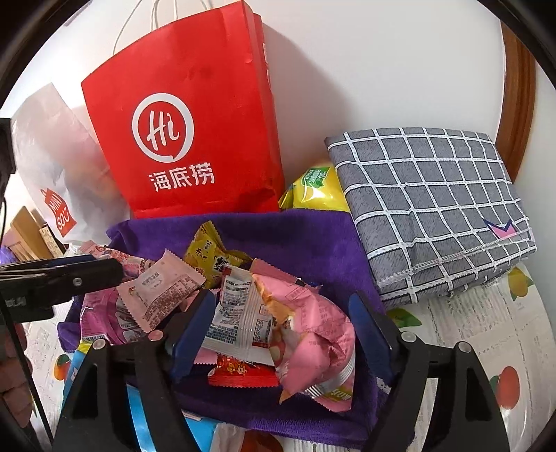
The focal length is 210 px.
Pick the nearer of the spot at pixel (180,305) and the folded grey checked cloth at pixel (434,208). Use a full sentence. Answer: Of the folded grey checked cloth at pixel (434,208) and the spot at pixel (180,305), the one nearer the lens is the spot at pixel (180,305).
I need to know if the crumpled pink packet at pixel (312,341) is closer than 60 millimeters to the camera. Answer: no
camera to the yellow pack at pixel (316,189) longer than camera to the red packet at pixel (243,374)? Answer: yes
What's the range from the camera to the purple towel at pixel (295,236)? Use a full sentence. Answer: The distance from the camera to the purple towel at pixel (295,236) is 237 millimeters.
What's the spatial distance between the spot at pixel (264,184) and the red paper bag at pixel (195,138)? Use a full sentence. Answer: The real-world distance between the spot at pixel (264,184) and the red paper bag at pixel (195,138) is approximately 93 millimeters.
